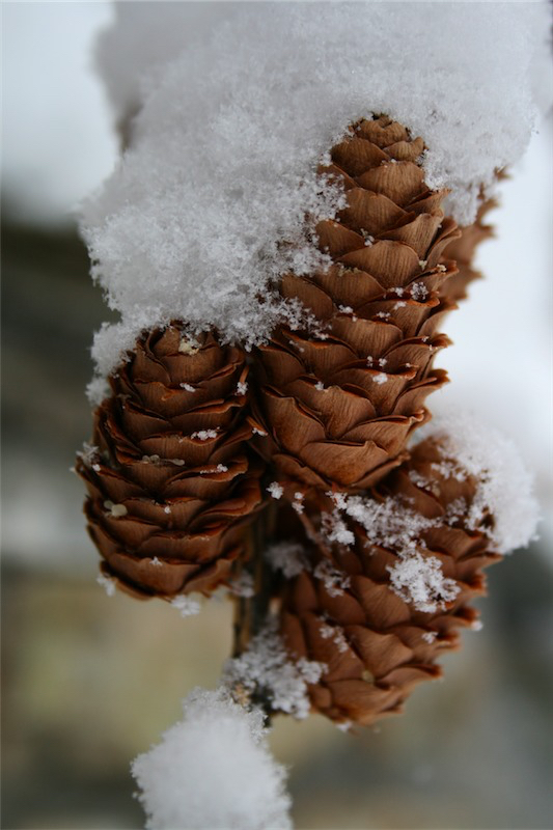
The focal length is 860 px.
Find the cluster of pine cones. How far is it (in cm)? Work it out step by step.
Pixel: (310, 444)
Endpoints: (314, 710), (381, 116)
Apparent size = sqrt((381 - 314)^2 + (710 - 116)^2) = 598 px
Real size ≈ 5.4 cm
Depth = focal length * real size / apparent size = 860 * 5.4 / 598 = 7.8 cm
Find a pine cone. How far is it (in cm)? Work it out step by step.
Pixel: (362, 320)
Endpoints: (325, 485), (406, 130)
Apparent size = sqrt((406 - 325)^2 + (485 - 130)^2) = 364 px
Real size ≈ 3.1 cm
Depth = focal length * real size / apparent size = 860 * 3.1 / 364 = 7.3 cm
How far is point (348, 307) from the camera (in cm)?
7.3
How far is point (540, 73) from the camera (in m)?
0.087
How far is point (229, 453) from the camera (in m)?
0.078
